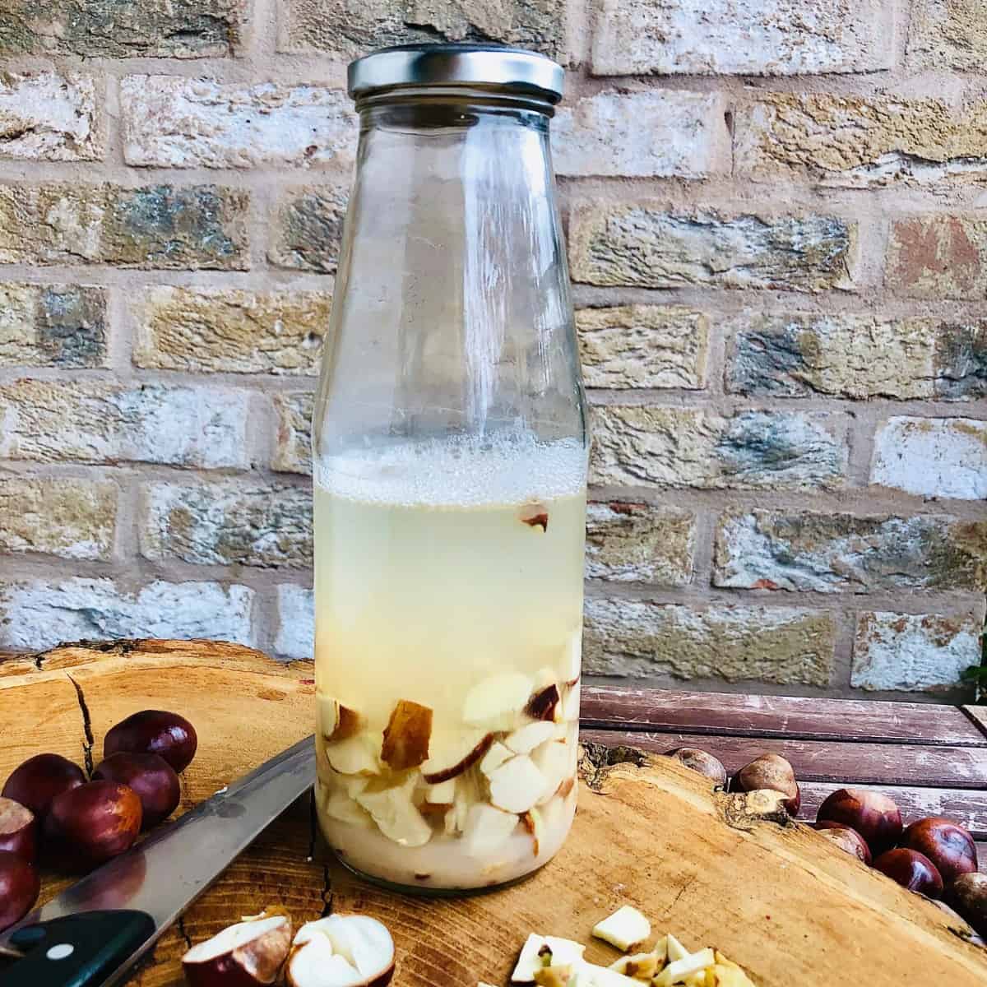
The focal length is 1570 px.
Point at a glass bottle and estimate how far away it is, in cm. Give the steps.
Location: (449, 483)
Edge pixels: (437, 892), (455, 44)
Apparent span = √((455 − 437)² + (892 − 44)²) = 848 px
Physical span ≈ 24.4 cm
Depth = focal length × physical span ÷ apparent span = 1570 × 24.4 ÷ 848 = 45.2 cm
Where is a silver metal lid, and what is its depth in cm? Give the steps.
Location: (456, 70)
Edge pixels: (349, 68), (563, 72)
Apparent span = √((563 − 349)² + (72 − 68)²) = 214 px
Physical span ≈ 5.7 cm
Depth = focal length × physical span ÷ apparent span = 1570 × 5.7 ÷ 214 = 41.8 cm
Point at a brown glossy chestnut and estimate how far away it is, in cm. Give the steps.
Location: (93, 823)
Edge pixels: (50, 848), (139, 799)
Apparent span = √((139 − 50)² + (848 − 799)²) = 102 px
Physical span ≈ 3.0 cm
Depth = focal length × physical span ÷ apparent span = 1570 × 3.0 ÷ 102 = 46.2 cm
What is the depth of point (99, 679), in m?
0.60
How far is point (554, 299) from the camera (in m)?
0.46
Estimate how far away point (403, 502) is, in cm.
44.5
